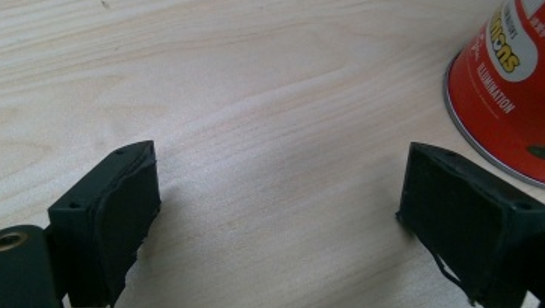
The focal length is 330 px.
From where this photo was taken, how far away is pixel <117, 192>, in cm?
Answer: 6.6
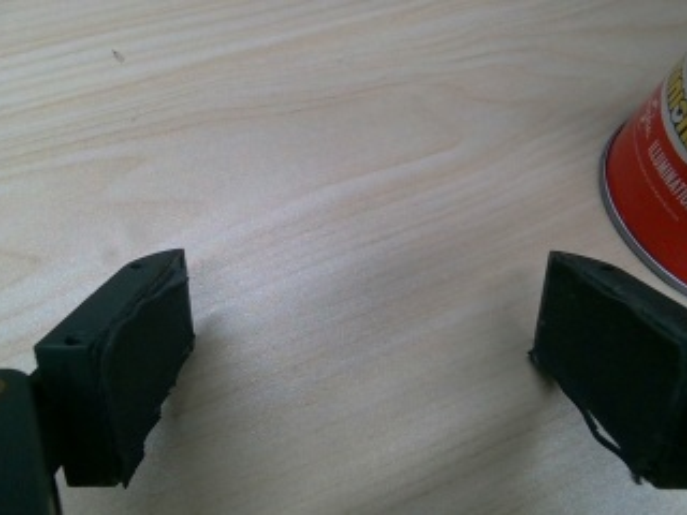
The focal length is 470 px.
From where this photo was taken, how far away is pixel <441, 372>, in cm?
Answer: 10.2
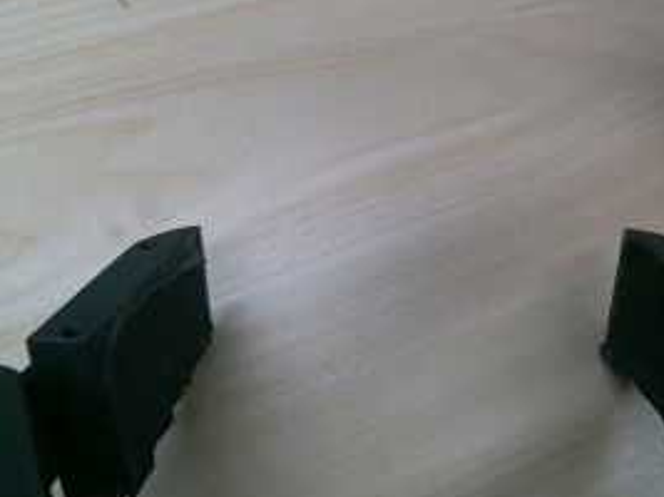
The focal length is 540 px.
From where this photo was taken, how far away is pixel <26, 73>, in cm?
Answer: 14.0
